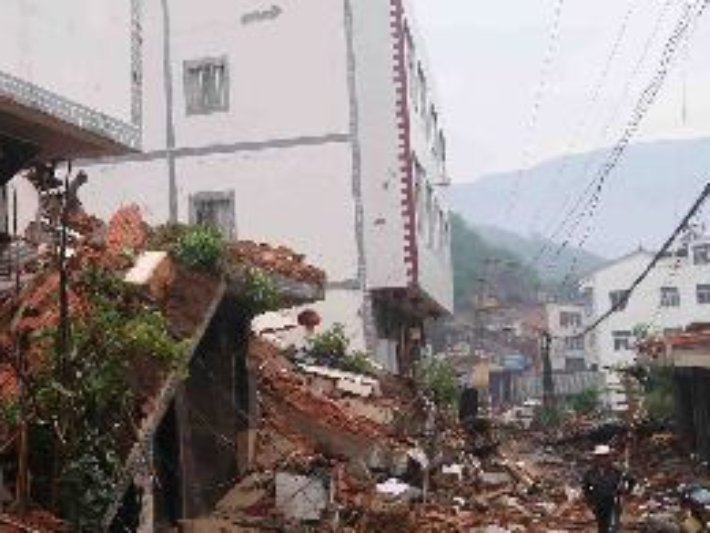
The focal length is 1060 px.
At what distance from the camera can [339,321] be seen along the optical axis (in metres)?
28.1

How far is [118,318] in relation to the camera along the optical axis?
1168cm

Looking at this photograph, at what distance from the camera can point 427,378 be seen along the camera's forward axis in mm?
30984

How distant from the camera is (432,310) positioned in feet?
117

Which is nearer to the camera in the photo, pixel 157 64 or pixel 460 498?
pixel 460 498

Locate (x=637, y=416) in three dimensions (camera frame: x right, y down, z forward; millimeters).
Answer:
(9460, 5104, 37432)

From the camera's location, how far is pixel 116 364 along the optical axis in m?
11.1

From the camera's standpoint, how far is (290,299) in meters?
17.2

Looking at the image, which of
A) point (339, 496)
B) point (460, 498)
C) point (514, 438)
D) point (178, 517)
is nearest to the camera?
point (178, 517)

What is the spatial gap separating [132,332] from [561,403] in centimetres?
4402

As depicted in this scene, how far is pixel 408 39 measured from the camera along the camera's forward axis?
29.9m

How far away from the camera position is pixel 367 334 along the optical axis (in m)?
28.2

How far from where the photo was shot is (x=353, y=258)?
2809 cm

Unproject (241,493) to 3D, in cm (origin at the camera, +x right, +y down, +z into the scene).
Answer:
(-179, 356, 1655)

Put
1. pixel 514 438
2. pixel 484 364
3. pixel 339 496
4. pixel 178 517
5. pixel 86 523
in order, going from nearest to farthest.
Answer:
pixel 86 523
pixel 178 517
pixel 339 496
pixel 514 438
pixel 484 364

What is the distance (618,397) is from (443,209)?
26.3m

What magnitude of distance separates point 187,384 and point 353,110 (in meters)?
14.1

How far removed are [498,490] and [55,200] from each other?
13.2 metres

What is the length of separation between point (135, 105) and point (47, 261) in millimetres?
3833

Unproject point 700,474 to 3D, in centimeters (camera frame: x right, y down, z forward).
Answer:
(819, 499, 2666)

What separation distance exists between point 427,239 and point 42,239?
61.0ft

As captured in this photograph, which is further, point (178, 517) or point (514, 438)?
point (514, 438)

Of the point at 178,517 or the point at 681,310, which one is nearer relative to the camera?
the point at 178,517
